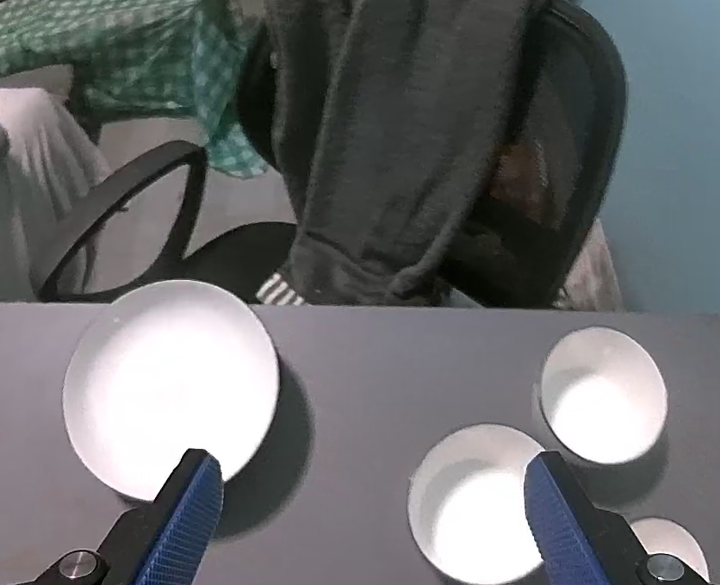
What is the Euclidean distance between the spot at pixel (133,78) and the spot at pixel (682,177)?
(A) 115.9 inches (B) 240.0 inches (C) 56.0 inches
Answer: (C)
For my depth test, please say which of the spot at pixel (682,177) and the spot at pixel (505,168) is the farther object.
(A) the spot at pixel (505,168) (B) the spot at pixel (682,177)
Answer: (B)
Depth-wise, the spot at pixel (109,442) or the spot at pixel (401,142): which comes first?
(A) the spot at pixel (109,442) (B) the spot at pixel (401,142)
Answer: (A)
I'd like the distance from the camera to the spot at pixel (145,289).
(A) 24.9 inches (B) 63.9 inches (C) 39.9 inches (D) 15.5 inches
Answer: (D)
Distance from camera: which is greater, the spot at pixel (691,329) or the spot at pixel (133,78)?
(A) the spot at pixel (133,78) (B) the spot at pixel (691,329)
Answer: (A)
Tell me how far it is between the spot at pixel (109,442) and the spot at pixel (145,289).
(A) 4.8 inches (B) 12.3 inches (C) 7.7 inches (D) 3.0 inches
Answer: (A)
